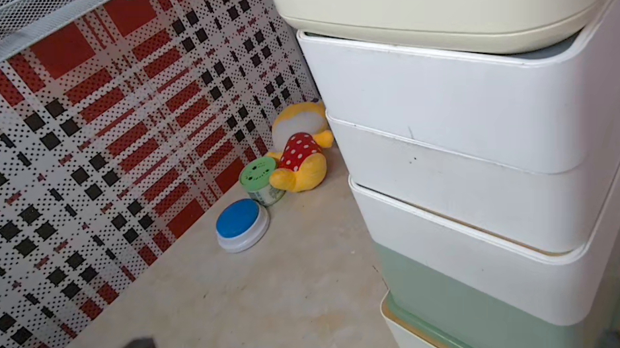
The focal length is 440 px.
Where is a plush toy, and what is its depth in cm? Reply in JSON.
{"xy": [301, 134], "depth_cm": 78.5}
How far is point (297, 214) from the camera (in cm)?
73.2
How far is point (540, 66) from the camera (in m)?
0.183
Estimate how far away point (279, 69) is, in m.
0.973
